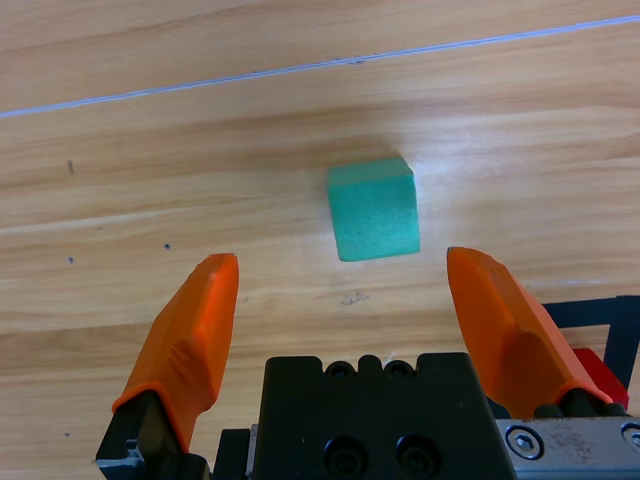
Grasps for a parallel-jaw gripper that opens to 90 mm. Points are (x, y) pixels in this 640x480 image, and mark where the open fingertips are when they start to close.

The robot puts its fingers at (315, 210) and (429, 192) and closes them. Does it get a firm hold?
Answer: Yes

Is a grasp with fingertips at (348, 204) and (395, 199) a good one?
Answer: No

